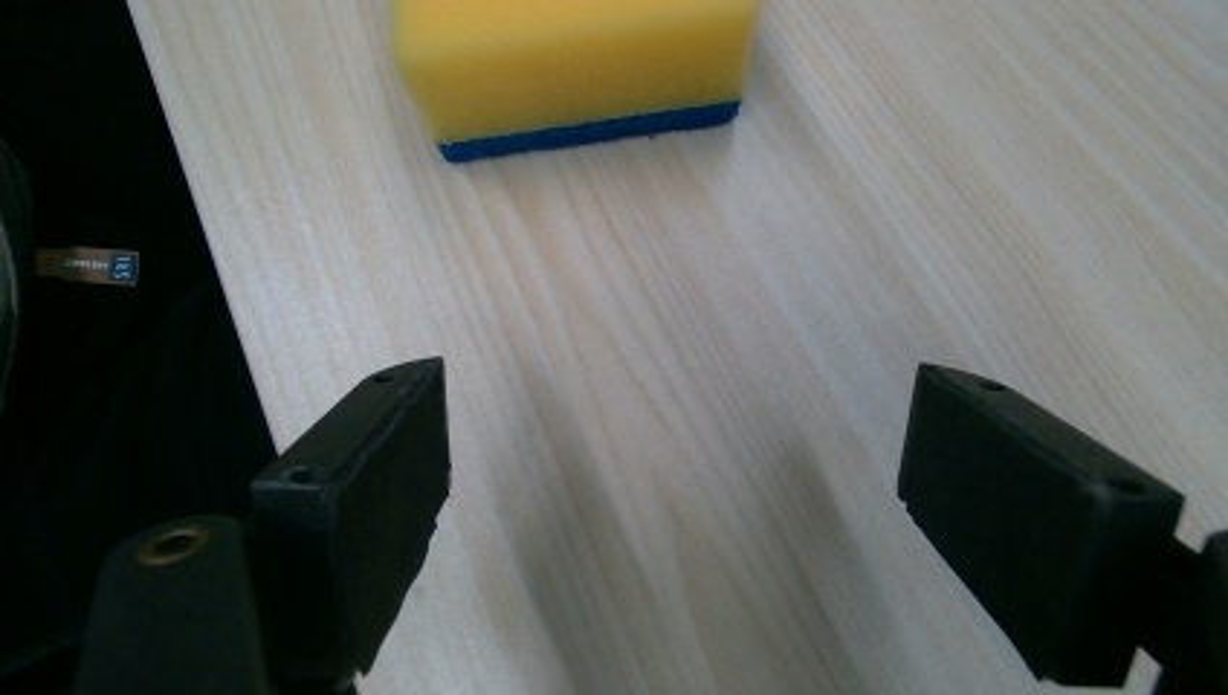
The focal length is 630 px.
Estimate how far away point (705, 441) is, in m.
0.126
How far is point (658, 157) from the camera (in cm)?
14.4
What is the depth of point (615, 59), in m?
0.122
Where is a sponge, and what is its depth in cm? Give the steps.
Pixel: (534, 73)
Endpoints: (406, 81), (742, 81)
Span in the image = 742 - 406 = 336 px
Physical span: about 6.8 cm
Depth = focal length * physical span / span in the image = 630 * 6.8 / 336 = 12.8 cm
